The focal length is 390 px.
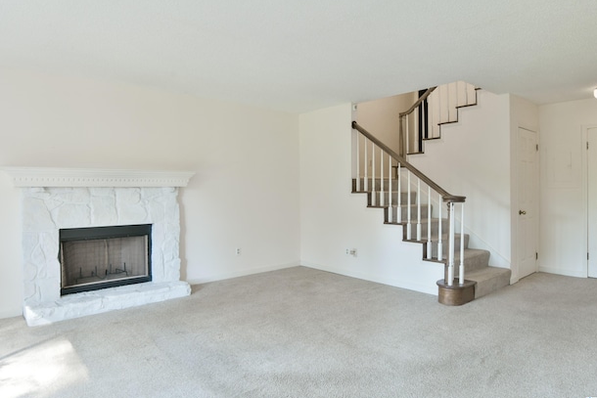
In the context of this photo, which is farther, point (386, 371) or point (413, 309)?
point (413, 309)

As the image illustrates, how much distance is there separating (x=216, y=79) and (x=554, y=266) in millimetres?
5036

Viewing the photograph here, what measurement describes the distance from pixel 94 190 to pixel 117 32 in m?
1.82

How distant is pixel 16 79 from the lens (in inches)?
144

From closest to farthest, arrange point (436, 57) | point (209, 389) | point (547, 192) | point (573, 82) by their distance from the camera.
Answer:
point (209, 389), point (436, 57), point (573, 82), point (547, 192)

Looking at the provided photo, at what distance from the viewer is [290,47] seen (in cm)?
317

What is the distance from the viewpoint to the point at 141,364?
8.64ft

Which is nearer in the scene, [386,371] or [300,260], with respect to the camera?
[386,371]

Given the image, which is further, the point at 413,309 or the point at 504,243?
the point at 504,243

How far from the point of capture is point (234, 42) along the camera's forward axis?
3072 mm

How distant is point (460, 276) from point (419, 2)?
8.97 ft

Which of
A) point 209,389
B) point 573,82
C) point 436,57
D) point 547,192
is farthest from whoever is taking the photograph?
point 547,192

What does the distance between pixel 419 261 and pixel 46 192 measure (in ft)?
13.0

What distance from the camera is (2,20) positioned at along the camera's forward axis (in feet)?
8.66

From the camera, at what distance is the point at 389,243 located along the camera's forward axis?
15.8ft

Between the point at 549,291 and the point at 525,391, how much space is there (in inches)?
103

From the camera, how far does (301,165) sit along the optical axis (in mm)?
5987

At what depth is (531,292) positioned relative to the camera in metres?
4.34

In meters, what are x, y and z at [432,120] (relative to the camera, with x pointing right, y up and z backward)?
(2.05, 1.20, -5.99)

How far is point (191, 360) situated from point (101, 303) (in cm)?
158

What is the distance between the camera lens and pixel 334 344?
293 centimetres

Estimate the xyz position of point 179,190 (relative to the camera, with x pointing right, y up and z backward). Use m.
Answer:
(-1.44, 0.11, -4.71)

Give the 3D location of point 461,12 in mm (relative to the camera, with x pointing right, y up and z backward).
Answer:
(1075, 1233, -2574)
